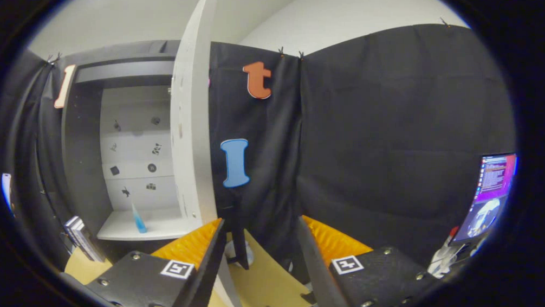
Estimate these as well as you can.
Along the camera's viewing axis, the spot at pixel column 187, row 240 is 10.0 centimeters out.
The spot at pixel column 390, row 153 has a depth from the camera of 68.5 centimeters.
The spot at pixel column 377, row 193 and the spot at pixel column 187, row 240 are 86.5 centimeters apart.
